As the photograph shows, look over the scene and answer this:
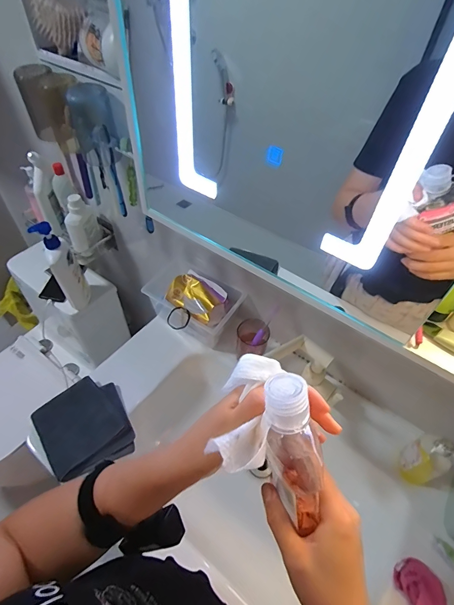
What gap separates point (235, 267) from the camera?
30.41 inches

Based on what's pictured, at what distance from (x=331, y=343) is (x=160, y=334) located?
0.412 meters

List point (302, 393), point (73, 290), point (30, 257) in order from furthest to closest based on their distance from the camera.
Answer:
point (30, 257) > point (73, 290) > point (302, 393)

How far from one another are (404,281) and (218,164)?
1.917m

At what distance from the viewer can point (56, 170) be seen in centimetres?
90.4

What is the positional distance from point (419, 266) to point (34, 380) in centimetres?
118.9

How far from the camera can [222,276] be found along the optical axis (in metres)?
0.795

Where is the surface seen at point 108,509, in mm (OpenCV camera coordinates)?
(-108, 188, 304)

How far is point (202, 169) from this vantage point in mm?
2322

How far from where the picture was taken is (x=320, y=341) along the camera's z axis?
78.1 cm

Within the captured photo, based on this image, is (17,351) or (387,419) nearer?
(387,419)

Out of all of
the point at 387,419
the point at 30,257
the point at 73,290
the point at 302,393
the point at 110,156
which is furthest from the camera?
the point at 30,257

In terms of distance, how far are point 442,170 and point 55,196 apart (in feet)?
3.101

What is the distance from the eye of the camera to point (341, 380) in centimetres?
75.8

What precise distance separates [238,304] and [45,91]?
0.530 meters

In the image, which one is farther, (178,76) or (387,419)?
(387,419)

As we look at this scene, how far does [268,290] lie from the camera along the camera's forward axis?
787 millimetres

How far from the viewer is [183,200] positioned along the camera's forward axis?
265.3cm

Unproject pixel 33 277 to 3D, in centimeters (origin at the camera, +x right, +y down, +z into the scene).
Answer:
(-66.0, -8.4, 113.9)

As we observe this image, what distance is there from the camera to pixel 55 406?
670mm

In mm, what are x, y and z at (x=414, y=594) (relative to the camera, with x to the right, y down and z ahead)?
(292, 453, 520)

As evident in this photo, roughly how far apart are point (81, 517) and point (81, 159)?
606mm

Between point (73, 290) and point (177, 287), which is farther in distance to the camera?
point (73, 290)
